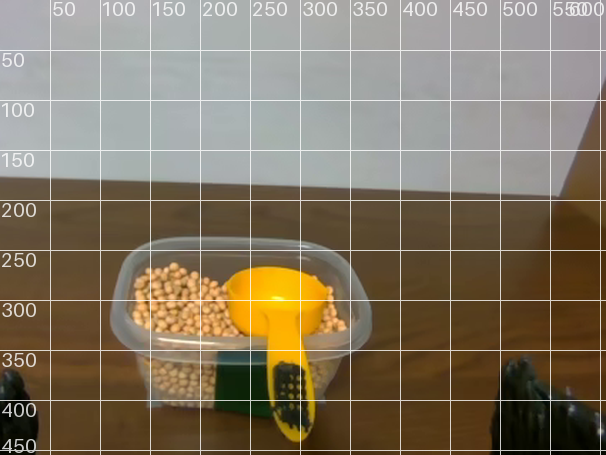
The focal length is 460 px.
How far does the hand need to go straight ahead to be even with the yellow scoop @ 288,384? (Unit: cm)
10.4 cm
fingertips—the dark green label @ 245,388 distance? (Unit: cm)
19.3 cm
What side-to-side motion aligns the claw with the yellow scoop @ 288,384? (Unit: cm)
1.6 cm right
